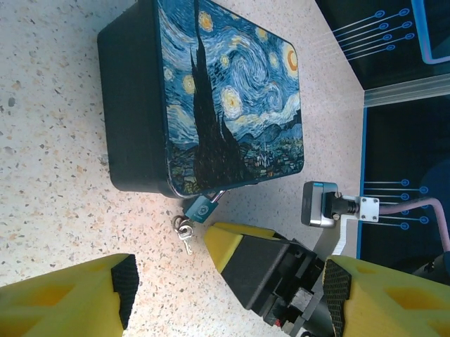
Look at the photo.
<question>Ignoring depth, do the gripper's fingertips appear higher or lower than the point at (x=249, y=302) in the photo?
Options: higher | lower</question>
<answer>higher</answer>
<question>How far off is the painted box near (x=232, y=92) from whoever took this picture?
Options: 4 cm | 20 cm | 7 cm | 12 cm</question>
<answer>20 cm</answer>
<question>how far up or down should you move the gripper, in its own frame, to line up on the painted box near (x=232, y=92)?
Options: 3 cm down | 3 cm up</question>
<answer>3 cm up</answer>
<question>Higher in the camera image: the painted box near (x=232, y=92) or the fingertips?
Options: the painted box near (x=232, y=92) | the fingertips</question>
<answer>the painted box near (x=232, y=92)</answer>
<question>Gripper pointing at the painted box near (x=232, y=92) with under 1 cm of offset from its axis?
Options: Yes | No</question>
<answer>No</answer>
